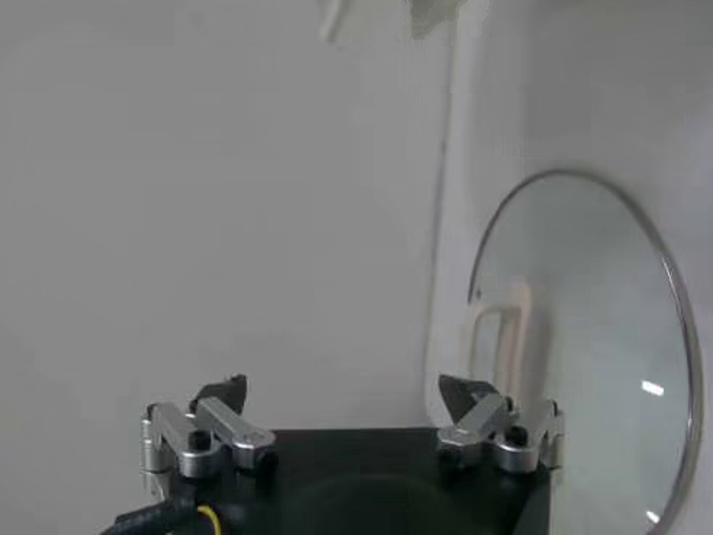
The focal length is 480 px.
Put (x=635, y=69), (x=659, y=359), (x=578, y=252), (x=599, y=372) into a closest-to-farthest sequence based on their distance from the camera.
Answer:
(x=659, y=359) → (x=635, y=69) → (x=599, y=372) → (x=578, y=252)

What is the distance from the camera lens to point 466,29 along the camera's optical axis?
569 millimetres

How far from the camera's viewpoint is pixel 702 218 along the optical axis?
26.4cm

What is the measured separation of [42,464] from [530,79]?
761 mm

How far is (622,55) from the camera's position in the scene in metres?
0.318

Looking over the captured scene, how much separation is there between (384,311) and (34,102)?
0.508m

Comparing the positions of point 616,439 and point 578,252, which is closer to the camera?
point 616,439

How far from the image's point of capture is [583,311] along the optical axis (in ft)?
1.156

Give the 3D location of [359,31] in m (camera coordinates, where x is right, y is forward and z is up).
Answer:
(0.003, 0.584, 0.287)

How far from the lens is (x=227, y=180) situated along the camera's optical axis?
23.28 inches

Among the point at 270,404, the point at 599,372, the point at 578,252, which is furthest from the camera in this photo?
the point at 270,404

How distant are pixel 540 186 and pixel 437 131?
251 mm

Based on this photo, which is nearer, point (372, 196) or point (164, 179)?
point (164, 179)

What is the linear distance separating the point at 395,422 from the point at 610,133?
1.650 feet

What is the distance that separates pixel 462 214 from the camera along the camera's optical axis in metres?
0.570

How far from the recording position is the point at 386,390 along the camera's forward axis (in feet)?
2.269

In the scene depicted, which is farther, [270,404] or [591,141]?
[270,404]

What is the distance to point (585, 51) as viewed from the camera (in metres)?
0.353

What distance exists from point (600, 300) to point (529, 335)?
7.0cm

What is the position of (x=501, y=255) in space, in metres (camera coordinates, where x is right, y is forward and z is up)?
(0.138, 0.470, 0.012)

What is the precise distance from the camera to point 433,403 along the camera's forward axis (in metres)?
0.655

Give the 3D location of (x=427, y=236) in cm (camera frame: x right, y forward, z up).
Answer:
(9.4, 65.4, 4.2)

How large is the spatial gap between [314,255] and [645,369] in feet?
1.356
